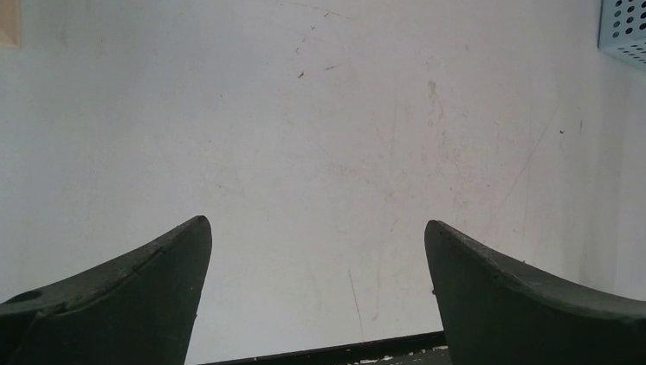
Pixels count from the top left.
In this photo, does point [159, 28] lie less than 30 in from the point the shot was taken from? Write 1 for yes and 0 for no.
1

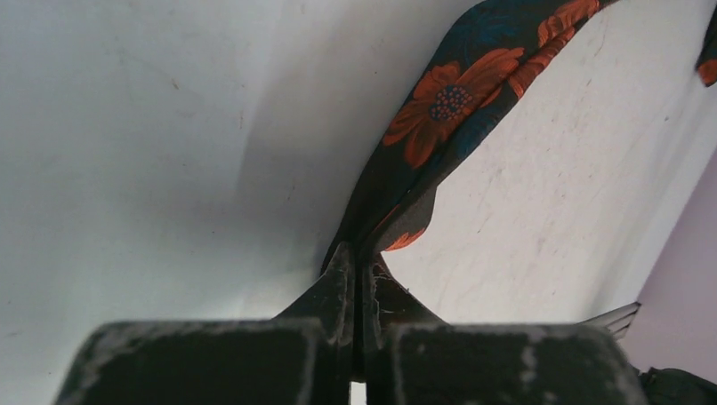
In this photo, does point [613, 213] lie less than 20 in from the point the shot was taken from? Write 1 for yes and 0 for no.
1

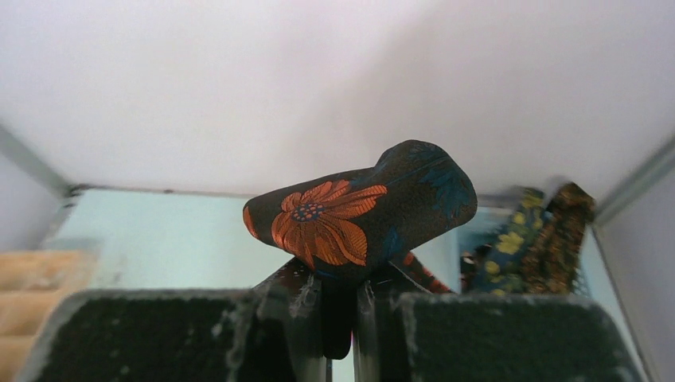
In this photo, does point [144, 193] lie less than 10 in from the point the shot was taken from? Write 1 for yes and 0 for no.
0

